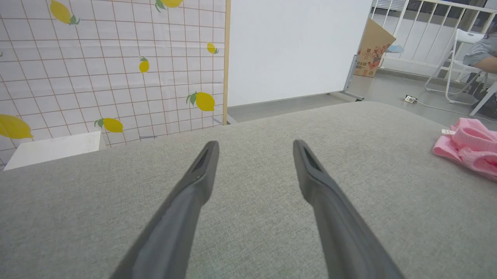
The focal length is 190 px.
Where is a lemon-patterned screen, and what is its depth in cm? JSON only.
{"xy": [96, 58], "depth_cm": 49.6}
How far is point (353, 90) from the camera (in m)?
1.778
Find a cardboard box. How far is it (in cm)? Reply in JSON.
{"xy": [372, 50], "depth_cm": 209.5}
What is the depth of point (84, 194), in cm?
16.1
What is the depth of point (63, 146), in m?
0.513
